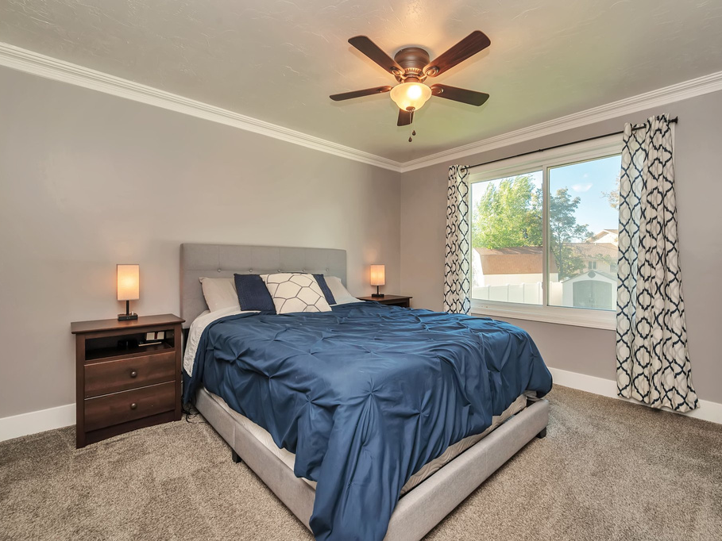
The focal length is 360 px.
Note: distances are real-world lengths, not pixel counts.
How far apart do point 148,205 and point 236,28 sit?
1.63 m

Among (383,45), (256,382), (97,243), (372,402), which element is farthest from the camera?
(97,243)

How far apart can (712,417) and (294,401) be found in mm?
3261

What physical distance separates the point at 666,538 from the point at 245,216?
371 cm

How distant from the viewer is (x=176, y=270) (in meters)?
3.23

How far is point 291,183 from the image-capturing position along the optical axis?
3.98 meters

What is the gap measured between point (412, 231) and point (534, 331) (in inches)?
82.2

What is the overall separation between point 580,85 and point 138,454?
4.15 meters

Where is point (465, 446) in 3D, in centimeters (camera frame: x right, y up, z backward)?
(54, -91, -182)

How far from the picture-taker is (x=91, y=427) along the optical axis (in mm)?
2400

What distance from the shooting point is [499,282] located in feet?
13.8

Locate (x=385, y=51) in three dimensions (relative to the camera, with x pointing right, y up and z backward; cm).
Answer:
(17, 150, -243)

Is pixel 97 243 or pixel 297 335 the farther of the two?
pixel 97 243

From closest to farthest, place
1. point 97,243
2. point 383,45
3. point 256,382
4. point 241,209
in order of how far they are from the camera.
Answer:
point 256,382 < point 383,45 < point 97,243 < point 241,209

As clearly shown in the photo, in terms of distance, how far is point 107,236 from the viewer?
9.52 feet

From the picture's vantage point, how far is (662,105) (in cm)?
291

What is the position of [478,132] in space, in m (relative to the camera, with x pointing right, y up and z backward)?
(1.30, 1.52, -3.88)

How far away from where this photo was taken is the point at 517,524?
1.61 m

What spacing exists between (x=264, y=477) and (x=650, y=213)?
343 cm

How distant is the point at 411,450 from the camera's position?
1397mm

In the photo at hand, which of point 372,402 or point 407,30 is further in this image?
point 407,30

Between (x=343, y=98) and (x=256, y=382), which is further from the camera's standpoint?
(x=343, y=98)

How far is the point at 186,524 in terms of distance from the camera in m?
1.66
